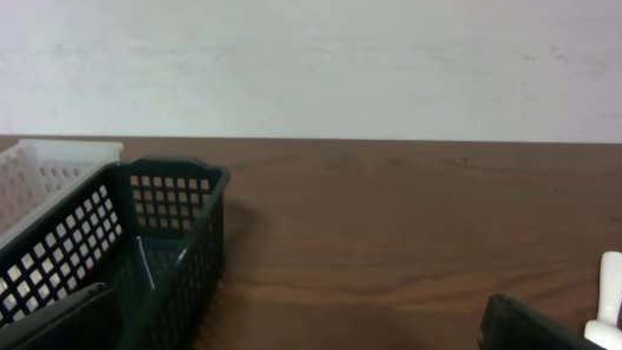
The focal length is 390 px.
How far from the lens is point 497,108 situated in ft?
1.949

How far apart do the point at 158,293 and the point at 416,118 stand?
1.594 ft

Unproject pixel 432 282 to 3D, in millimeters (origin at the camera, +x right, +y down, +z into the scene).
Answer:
(108, 97, 346)

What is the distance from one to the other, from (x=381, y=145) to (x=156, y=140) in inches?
14.40

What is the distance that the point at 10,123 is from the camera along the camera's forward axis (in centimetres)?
64.6

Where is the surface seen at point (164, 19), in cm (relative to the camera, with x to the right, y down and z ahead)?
(-21.2, -22.5, 55.1)

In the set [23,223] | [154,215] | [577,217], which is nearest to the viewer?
[23,223]

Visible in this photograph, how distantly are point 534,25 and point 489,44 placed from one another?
6.0 centimetres

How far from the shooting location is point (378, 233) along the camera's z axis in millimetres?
411

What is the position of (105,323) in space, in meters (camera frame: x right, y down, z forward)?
(-0.051, 0.036, 0.092)

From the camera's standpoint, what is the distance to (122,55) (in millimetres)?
579

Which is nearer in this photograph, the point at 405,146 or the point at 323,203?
the point at 323,203

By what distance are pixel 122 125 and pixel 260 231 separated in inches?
14.73

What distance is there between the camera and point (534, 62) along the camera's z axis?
0.558 metres

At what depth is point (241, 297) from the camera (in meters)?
0.329

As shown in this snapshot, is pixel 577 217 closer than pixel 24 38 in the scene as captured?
Yes

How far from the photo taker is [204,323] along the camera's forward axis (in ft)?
1.000

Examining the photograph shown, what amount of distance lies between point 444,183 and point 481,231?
0.105 m

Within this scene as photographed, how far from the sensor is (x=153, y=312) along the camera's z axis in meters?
0.220

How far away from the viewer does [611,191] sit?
0.484 meters

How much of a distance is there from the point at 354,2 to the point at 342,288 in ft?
1.275

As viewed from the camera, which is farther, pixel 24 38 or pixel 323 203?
pixel 24 38

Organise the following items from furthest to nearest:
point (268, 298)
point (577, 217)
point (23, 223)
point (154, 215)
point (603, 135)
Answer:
point (603, 135) → point (577, 217) → point (154, 215) → point (268, 298) → point (23, 223)
